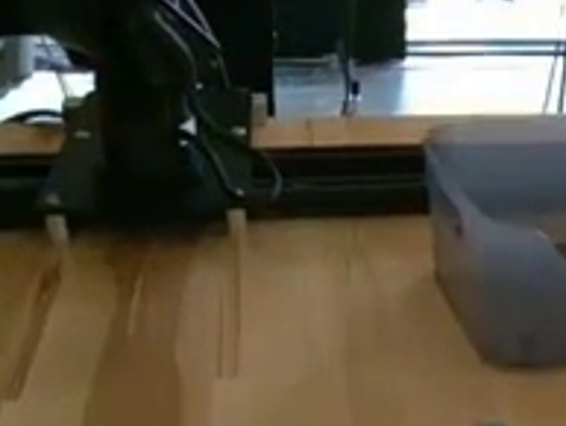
Can you tell how far pixel (491, 265) is from the camera, in m? A rough figure will do. Just the number. 0.45
does pixel (376, 403) sit further than 0.9 m away from the lens
Reply YES or NO. NO
At what distance from the camera does pixel (197, 298) appear, in m? A rough figure will do. Just the number. 0.54
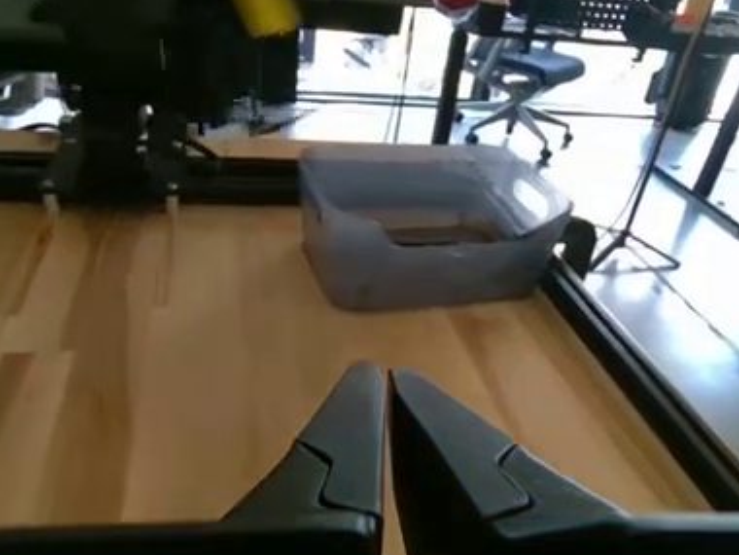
Can you tell how far pixel (557, 195) is from the camera, in m? A rough figure will do. Just the number. 0.54
does pixel (144, 388) sit further than 0.2 m away from the lens
Reply YES or NO. YES
At what distance from the camera does pixel (625, 367) appear, in m? A rough figure will do. Just the number. 0.44
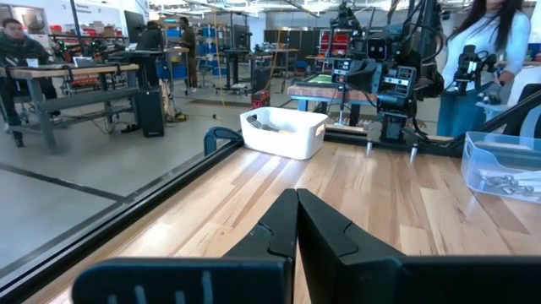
Can you tell how far pixel (204, 115) is from the camera, in m? A rough figure will do. Just the number. 4.59
does pixel (151, 69) sit further than 6 m away from the lens
Reply YES or NO. NO
At what distance from the camera does pixel (92, 186) appear, in m? A rough figure will do. Just the number. 2.32
